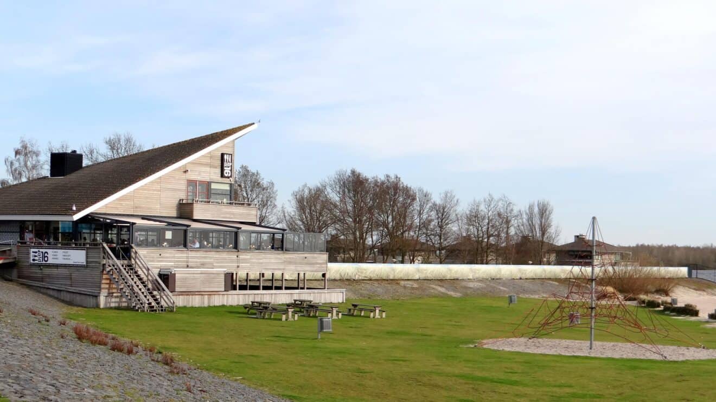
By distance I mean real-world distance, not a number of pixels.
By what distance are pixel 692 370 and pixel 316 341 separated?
13.1m

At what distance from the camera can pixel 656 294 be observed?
79.8 meters

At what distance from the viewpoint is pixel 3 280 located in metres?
41.2

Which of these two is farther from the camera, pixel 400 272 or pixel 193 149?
pixel 400 272

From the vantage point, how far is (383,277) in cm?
6600

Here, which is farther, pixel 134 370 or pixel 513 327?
pixel 513 327

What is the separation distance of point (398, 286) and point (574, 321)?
27533mm

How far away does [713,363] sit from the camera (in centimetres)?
2642

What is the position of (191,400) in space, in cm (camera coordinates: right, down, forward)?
(-352, 422, 1639)

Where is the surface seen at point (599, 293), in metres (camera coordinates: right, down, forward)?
(12.81, 4.91, 41.16)

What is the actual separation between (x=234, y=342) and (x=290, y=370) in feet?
21.0

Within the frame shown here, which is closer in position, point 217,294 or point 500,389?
point 500,389

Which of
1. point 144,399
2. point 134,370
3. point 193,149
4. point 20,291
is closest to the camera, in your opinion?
point 144,399

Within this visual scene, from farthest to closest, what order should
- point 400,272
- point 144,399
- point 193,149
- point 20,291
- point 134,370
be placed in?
1. point 400,272
2. point 193,149
3. point 20,291
4. point 134,370
5. point 144,399

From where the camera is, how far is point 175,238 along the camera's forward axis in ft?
137

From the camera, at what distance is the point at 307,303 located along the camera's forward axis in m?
41.5

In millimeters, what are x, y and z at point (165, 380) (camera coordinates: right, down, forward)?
(-4557, 4248, 18359)

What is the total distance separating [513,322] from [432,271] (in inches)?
1118

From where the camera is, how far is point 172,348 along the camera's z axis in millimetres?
24969

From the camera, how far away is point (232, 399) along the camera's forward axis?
56.7ft

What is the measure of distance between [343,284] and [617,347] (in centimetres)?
3122

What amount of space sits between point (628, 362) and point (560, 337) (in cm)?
816

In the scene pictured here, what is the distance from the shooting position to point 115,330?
2847cm
